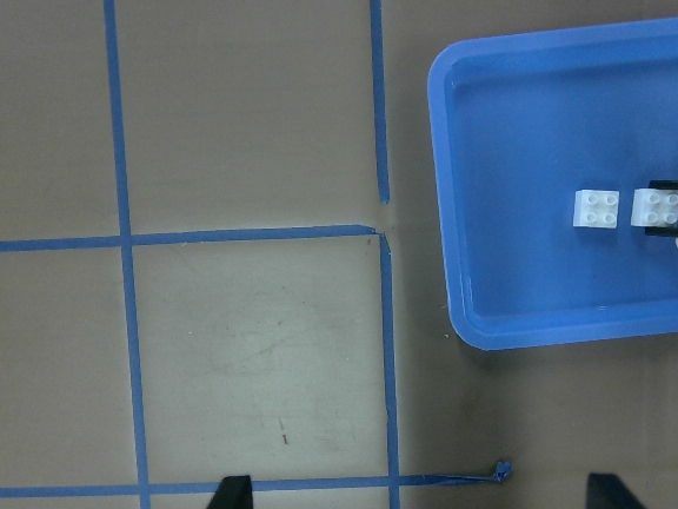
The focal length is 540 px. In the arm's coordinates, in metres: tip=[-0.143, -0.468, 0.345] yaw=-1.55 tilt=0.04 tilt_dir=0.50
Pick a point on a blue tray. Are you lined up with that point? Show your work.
Blue tray: at (545, 117)
Spot straight below the gripper: (400, 319)
Offset right in the image ≈ 0.134 m
Offset up in the image ≈ 0.184 m
Image right, in the arm's axes = (cos(yaw), sin(yaw)) = (cos(-1.55), sin(-1.55)) = (0.021, -1.000)
Image up, in the arm's axes = (-sin(yaw), cos(yaw)) = (1.000, 0.021)
Move = offset right · image right + offset up · image up = 0.134 · (0.021, -1.000) + 0.184 · (1.000, 0.021) = (0.187, -0.130) m
New position = tip + move = (-0.143, -0.468) + (0.187, -0.130) = (0.044, -0.598) m
Distance to move = √(0.187² + (-0.130)²) = 0.228 m
Lined up (within 0.02 m)? 0.228 ≥ 0.02, so no
